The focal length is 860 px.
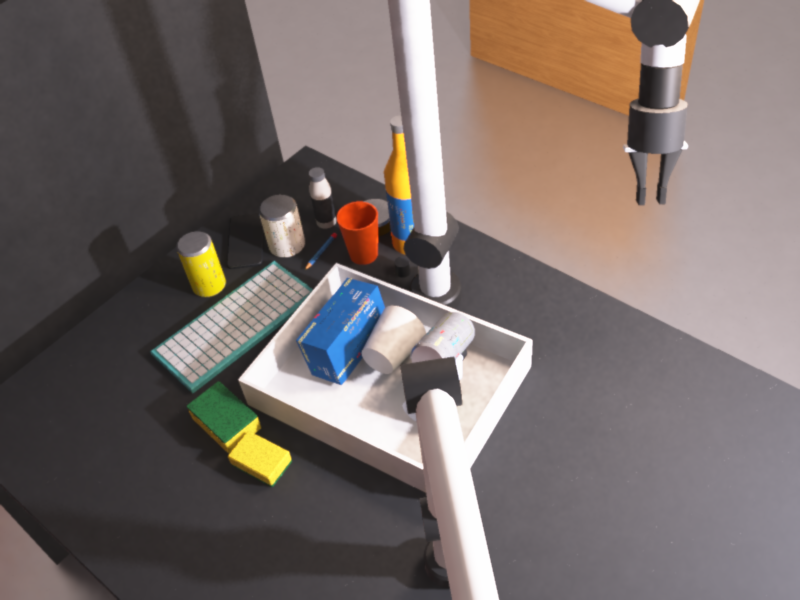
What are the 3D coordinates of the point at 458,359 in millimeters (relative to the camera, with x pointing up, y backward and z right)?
(-102, -1472, 100)

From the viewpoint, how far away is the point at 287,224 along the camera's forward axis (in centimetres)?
166.4

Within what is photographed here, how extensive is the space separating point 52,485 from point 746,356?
1.782 metres

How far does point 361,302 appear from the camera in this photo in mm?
1497

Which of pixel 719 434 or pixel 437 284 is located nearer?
pixel 719 434

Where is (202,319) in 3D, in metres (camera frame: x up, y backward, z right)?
(-0.037, -1.620, -0.373)

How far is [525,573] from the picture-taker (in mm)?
1265

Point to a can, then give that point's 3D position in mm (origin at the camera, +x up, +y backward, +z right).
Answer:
(445, 338), at (-62, -1392, 74)

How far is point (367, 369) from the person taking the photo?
1529mm

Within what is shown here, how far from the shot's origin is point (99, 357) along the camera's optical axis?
5.257ft

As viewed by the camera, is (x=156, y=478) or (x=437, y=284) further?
(x=437, y=284)

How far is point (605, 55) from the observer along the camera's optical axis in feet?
9.661

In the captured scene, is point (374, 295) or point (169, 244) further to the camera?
point (169, 244)

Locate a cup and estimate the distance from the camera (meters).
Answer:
[392, 339], 1.468 meters

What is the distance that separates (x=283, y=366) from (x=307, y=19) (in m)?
2.482

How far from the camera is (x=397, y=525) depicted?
1.332m

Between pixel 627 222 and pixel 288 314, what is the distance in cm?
146.0

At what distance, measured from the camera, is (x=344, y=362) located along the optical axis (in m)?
1.487

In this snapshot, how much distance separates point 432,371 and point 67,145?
97.5cm
